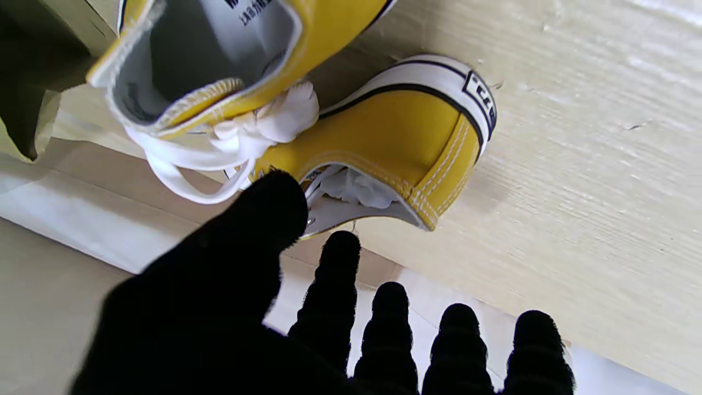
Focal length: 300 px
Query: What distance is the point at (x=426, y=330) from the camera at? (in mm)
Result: Depth: 387 mm.
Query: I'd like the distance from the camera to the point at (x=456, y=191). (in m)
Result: Estimated at 0.119 m.
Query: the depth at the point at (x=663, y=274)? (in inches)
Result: Estimated at 7.5 in.
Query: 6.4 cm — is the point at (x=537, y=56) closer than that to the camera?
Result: no
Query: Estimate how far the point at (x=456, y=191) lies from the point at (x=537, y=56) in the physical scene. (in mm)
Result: About 64 mm, straight-line.
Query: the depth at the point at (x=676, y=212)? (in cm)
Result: That's 15.1 cm.
